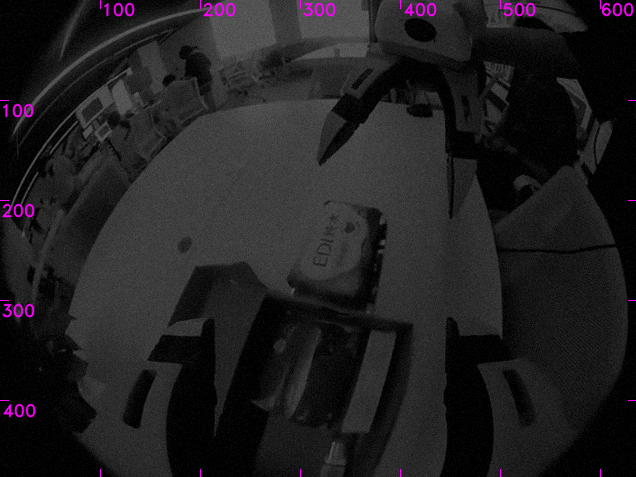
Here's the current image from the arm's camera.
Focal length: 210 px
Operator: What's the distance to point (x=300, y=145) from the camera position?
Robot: 51.4 cm
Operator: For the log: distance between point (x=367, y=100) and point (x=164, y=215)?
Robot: 54.2 cm
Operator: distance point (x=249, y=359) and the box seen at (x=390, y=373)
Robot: 14.7 cm
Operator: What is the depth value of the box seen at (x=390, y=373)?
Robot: 17.7 cm
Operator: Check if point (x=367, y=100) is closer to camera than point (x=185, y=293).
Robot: Yes
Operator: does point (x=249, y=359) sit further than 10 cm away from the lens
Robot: Yes
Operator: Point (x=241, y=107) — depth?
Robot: 79.2 cm
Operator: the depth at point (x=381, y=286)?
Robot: 28.9 cm
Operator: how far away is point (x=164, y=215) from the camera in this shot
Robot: 43.1 cm
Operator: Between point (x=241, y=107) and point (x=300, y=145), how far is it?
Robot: 54.5 cm
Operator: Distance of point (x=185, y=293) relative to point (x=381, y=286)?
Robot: 29.3 cm
